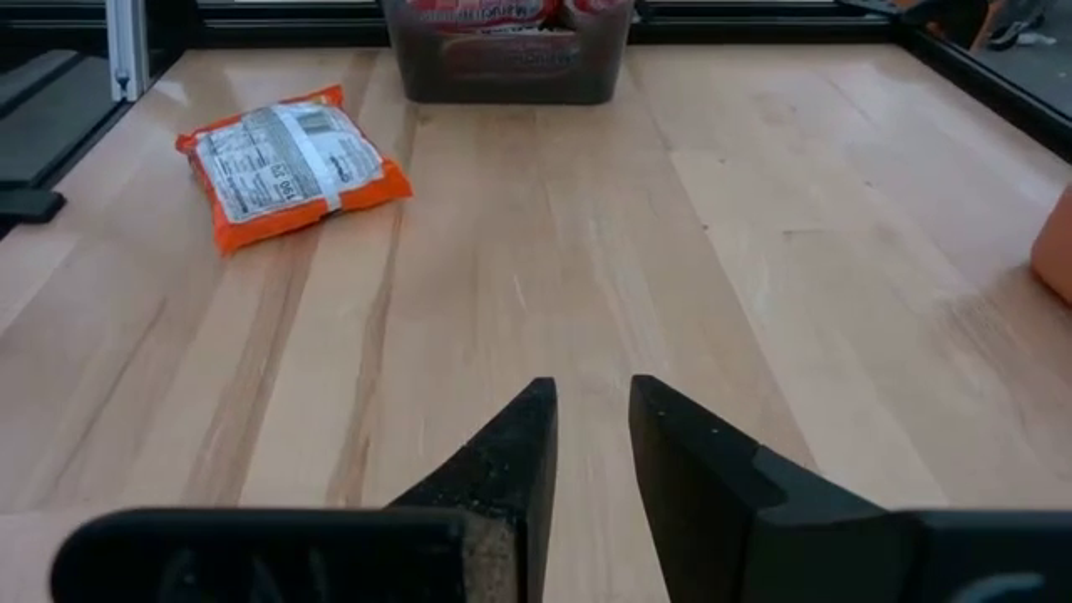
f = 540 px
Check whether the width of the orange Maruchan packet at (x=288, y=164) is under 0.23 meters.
yes
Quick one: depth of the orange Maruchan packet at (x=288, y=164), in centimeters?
approx. 31.4 centimeters
